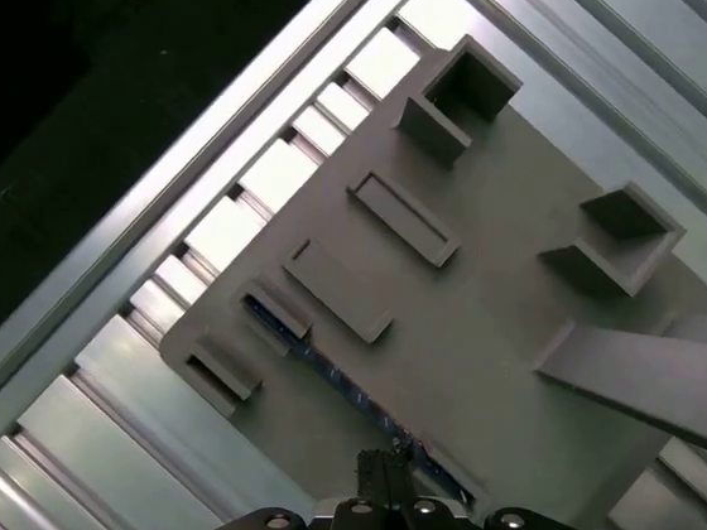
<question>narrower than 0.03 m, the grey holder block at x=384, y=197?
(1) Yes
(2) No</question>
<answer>(1) Yes</answer>
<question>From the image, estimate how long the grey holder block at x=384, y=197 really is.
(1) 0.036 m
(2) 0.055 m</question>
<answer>(2) 0.055 m</answer>
